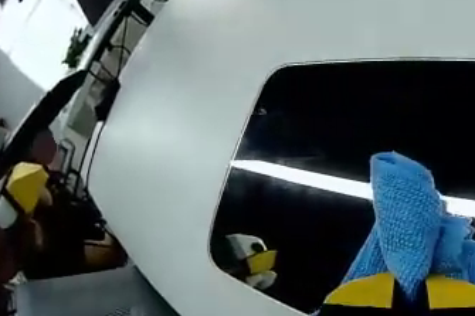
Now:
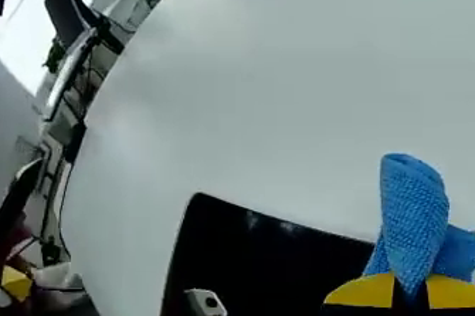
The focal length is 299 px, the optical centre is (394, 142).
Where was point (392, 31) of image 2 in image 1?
out of view
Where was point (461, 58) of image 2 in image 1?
out of view
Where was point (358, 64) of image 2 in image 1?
out of view
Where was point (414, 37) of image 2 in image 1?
out of view
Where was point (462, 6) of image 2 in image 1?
out of view
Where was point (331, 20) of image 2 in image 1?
out of view
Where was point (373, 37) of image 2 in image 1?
out of view
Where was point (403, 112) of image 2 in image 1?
out of view
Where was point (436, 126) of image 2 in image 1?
out of view
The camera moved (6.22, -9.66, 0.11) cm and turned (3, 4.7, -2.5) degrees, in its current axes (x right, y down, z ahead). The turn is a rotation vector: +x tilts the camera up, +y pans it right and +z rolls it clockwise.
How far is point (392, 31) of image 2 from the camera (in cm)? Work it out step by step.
Same point in image 1: out of view, so can't triangulate
Estimated depth ≈ 25.7 cm
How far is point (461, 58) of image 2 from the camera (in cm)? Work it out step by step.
Same point in image 1: out of view, so can't triangulate
Estimated depth ≈ 22.6 cm
